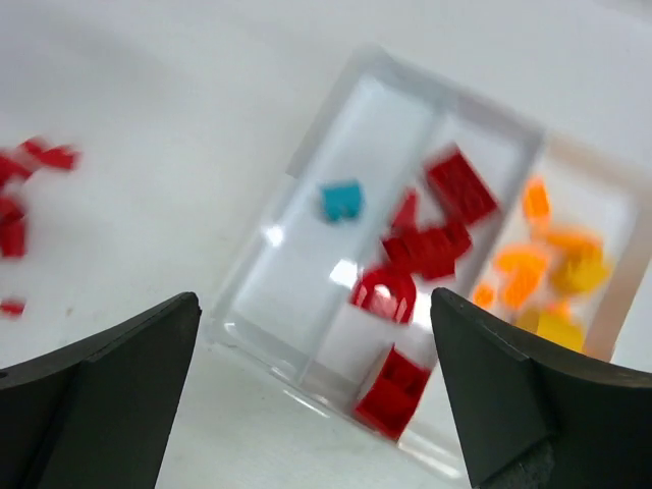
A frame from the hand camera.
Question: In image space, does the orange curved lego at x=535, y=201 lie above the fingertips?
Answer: Yes.

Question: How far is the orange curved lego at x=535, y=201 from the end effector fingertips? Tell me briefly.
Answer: 276 millimetres, roughly.

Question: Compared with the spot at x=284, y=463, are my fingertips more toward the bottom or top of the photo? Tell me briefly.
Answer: The fingertips are closer to the top edge than the spot at x=284, y=463.

